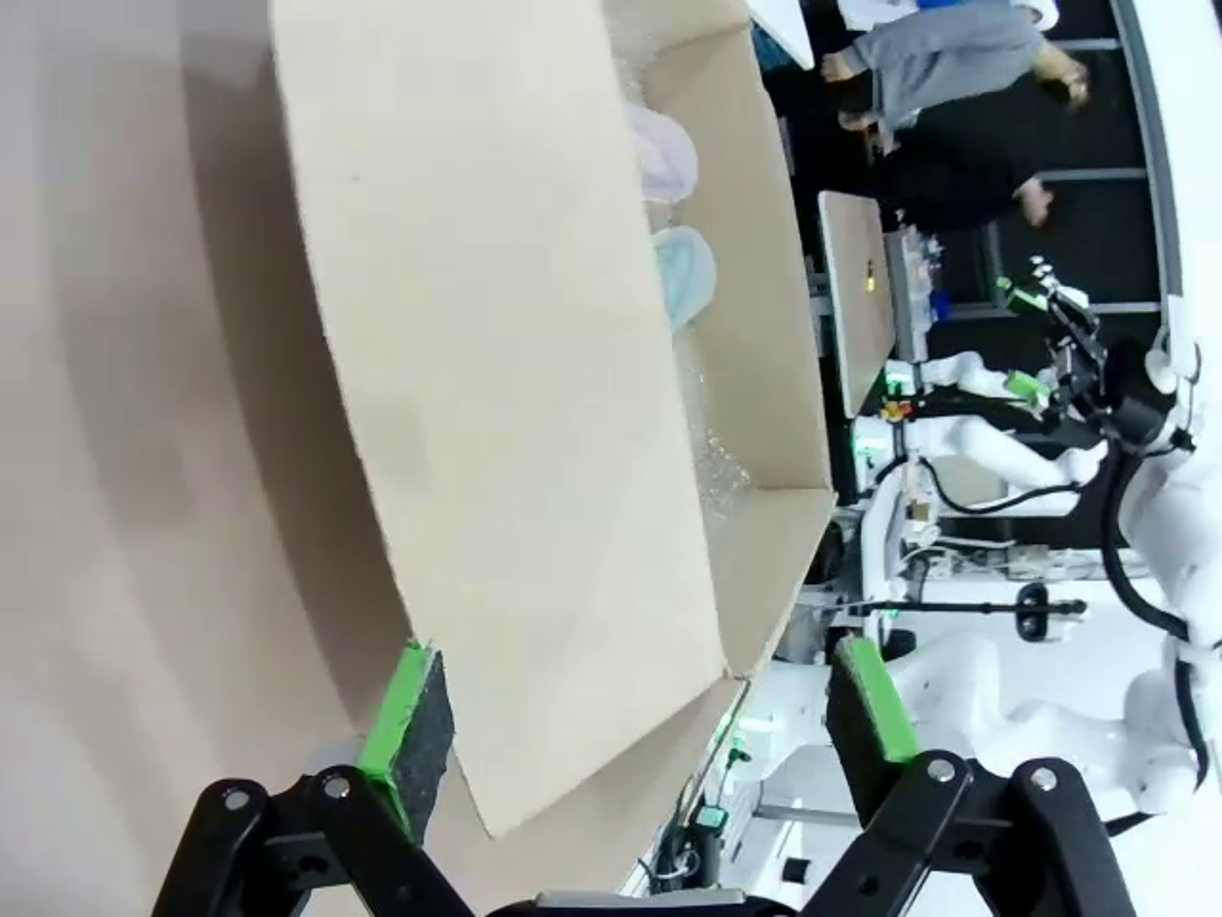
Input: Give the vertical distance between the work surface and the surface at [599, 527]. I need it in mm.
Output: About 87 mm
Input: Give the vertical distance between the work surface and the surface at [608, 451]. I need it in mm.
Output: About 90 mm
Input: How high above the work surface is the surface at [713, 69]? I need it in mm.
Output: About 68 mm
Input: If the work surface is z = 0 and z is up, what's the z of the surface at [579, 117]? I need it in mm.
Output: About 95 mm
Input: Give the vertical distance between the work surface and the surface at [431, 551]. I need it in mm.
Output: About 68 mm
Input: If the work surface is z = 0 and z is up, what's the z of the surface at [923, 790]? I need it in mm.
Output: About 205 mm
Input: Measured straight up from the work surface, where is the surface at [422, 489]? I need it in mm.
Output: About 68 mm
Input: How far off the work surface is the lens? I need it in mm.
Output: About 210 mm
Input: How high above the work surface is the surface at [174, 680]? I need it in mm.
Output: About 0 mm
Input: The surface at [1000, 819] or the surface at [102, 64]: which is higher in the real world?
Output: The surface at [1000, 819]
